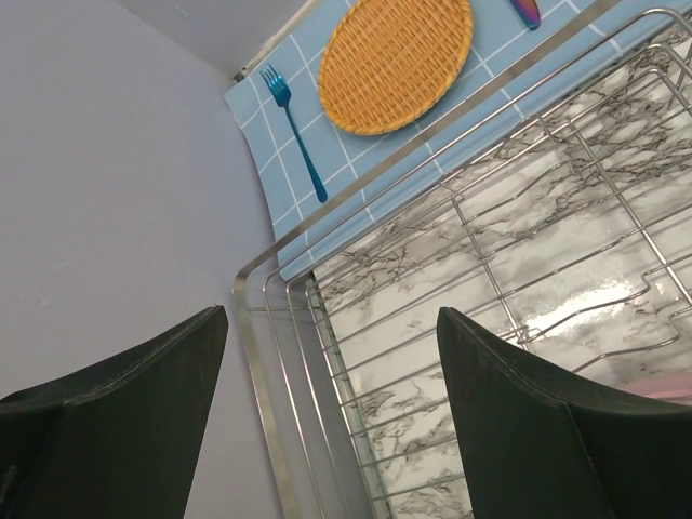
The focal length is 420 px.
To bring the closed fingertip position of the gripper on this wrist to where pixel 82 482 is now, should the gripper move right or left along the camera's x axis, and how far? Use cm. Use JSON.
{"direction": "left", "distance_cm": 3.9}

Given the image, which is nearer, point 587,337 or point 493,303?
point 587,337

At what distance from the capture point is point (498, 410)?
9.2 cm

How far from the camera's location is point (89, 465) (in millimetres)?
73

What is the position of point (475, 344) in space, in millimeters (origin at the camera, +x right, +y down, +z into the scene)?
(32, 20, 109)

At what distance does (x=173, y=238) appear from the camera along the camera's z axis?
1.280ft

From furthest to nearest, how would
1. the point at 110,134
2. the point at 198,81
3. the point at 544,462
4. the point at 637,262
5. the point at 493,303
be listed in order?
the point at 198,81 → the point at 110,134 → the point at 493,303 → the point at 637,262 → the point at 544,462

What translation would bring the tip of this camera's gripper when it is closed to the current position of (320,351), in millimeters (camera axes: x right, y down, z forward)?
(-23, 73, 298)

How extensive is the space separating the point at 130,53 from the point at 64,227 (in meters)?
0.269

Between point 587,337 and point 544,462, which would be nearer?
point 544,462

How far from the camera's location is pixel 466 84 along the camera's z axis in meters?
0.406

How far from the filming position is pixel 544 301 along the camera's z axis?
338mm

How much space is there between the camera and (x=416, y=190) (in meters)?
0.413

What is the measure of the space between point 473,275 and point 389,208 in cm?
10.8

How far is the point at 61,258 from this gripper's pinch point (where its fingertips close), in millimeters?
243

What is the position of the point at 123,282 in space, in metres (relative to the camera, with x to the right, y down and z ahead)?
(-0.174, 0.014, 0.325)

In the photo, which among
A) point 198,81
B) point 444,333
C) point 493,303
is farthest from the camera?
point 198,81

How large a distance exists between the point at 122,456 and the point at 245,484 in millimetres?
281

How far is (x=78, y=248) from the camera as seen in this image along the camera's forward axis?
30.7 centimetres

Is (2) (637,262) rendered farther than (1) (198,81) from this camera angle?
No

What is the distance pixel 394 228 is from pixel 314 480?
0.804 ft

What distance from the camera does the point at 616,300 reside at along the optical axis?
0.311m

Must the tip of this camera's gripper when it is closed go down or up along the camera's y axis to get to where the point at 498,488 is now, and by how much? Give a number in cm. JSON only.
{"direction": "down", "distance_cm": 3.0}

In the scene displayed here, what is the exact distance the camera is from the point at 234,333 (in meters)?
0.394

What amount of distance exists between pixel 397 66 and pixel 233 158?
0.759 ft

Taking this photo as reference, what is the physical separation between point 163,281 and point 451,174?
27.5 cm

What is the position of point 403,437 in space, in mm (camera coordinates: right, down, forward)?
(50, 156, 383)
